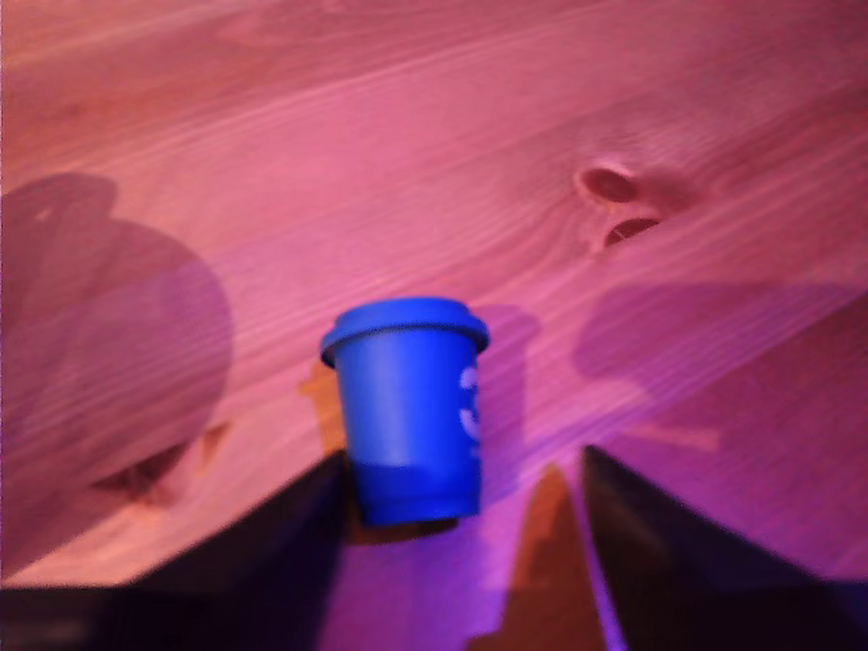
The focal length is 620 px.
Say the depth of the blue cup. 4.7 in
